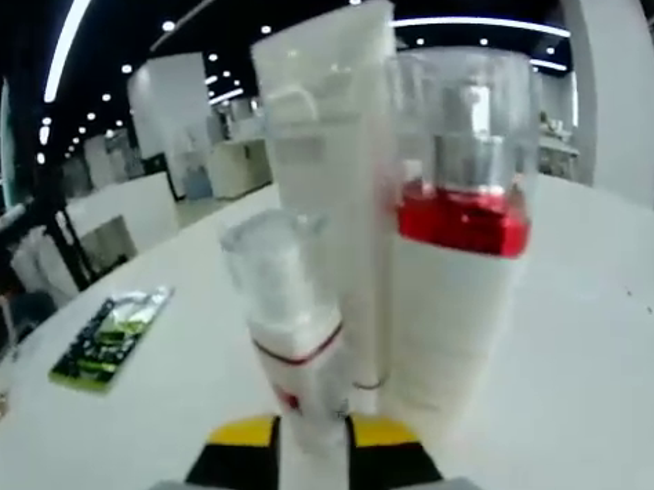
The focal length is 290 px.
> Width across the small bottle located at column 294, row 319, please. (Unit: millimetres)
31 mm
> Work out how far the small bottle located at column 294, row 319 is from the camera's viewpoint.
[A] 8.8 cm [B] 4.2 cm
A
